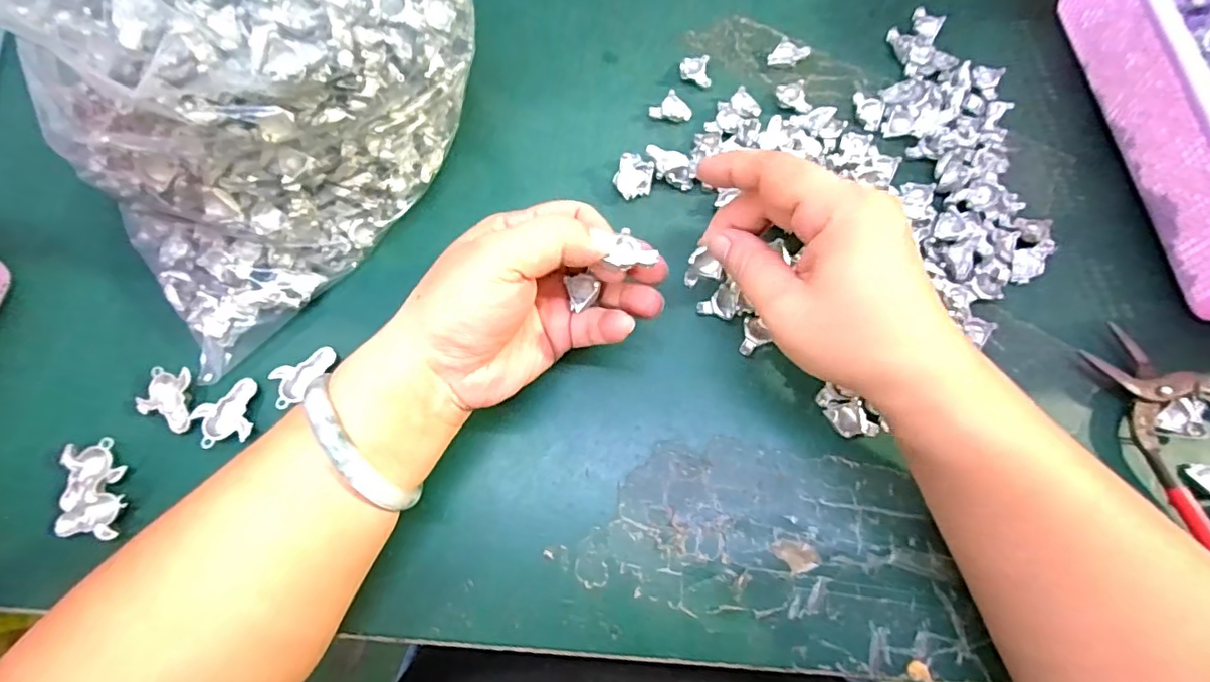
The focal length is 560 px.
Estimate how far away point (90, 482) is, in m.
0.271
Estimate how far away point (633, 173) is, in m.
0.312
